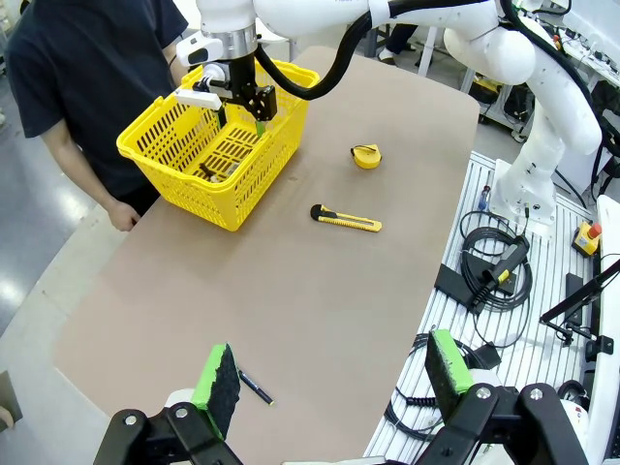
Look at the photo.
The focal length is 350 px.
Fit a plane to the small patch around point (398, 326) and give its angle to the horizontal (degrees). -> 0
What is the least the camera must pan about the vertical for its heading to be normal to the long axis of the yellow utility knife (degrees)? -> 18
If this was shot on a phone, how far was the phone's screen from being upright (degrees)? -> 58
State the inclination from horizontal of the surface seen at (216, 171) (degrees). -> 3
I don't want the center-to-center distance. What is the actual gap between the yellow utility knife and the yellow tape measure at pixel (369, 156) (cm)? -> 13
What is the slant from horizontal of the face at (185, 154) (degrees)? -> 85
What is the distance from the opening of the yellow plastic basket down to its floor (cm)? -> 18
